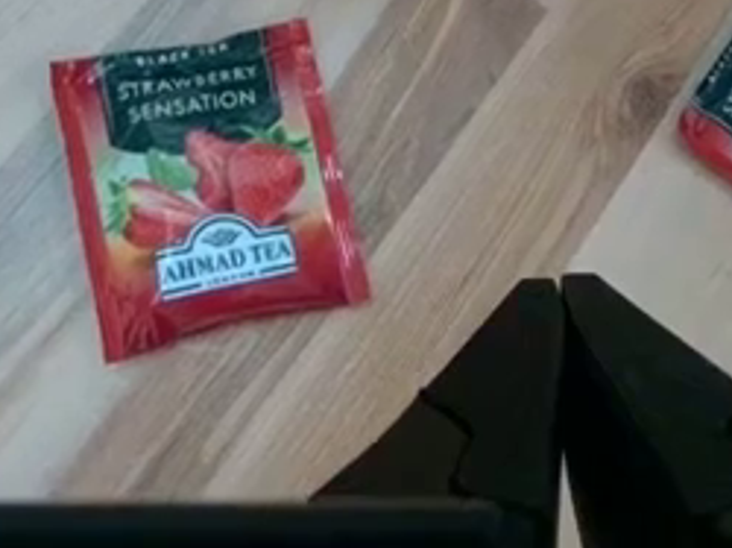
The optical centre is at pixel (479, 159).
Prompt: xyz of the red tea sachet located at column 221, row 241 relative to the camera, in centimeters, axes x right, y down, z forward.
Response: (-6.2, 2.0, 23.1)

